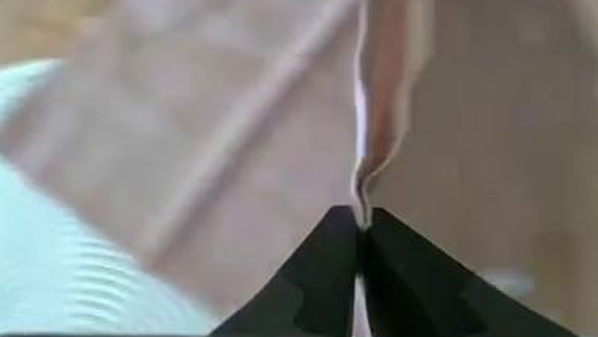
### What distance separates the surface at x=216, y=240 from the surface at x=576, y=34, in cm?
Somewhere around 25.6 centimetres.

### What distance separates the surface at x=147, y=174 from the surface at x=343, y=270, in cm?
Somewhere around 21.7 centimetres.

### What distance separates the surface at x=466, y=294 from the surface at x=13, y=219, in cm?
Somewhere around 25.8 centimetres.

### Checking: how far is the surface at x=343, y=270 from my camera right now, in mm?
About 77 millimetres from the camera.

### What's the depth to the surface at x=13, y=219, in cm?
Roughly 26.6 centimetres.

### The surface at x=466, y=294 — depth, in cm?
Around 6.9 centimetres.

